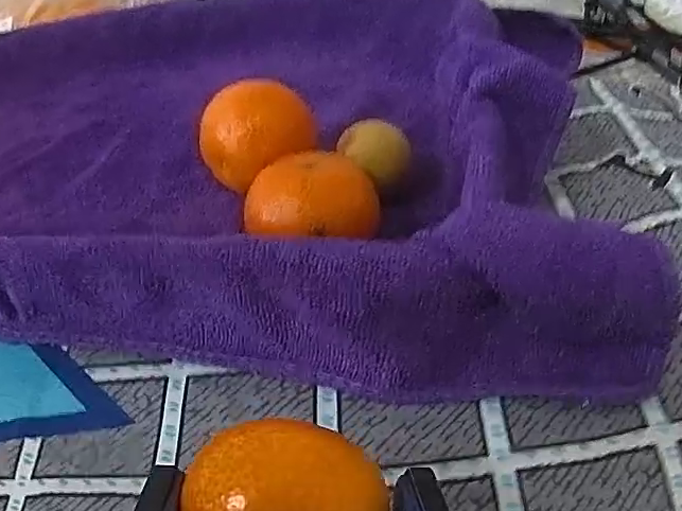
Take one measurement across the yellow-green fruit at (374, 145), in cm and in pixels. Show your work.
True size ≈ 2.5 cm
Edges: (351, 125), (405, 174)
Size in the image = sqrt((405 - 351)^2 + (174 - 125)^2) = 73 px
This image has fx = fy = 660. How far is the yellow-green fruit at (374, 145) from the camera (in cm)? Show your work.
Distance = focal length * true size / size in the image = 660 * 2.5 / 73 = 22.6 cm
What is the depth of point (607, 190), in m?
0.209
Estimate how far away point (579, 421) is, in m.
0.153
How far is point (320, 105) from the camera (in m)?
0.275
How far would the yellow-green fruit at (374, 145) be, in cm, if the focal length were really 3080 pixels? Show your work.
Distance = focal length * true size / size in the image = 3080 * 2.5 / 73 = 105.5 cm
